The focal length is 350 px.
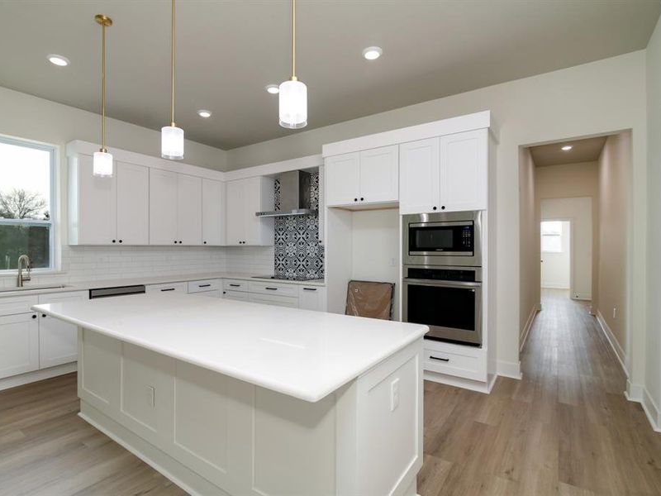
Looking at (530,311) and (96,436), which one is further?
(530,311)

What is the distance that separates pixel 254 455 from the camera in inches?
60.0

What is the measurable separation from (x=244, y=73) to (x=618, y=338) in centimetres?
520

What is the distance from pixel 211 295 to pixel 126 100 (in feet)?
8.48

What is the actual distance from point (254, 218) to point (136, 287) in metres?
1.77

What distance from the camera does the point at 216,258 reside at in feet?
18.5

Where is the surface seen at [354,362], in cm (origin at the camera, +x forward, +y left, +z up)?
(125, -8, -41)

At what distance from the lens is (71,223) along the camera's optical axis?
381cm

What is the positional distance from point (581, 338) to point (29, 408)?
21.2 feet

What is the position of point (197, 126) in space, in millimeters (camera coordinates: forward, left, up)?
(4598, 1802, 1641)

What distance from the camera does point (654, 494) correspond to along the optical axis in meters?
1.89

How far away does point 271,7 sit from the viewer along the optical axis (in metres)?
2.31

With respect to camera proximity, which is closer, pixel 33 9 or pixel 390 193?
pixel 33 9

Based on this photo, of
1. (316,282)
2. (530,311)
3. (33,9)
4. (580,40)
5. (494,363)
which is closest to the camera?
(33,9)

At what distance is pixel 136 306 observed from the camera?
236cm

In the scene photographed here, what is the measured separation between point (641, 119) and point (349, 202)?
8.47ft

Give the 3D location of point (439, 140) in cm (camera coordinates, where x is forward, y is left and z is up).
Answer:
(326, -101, 99)

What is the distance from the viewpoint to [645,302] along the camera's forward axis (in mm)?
2913

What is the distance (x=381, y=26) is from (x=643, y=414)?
355cm

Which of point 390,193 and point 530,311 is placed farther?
point 530,311

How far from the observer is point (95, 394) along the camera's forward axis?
7.84 feet

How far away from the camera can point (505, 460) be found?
217 centimetres

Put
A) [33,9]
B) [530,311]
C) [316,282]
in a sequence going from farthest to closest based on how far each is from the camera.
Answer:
[530,311] > [316,282] > [33,9]
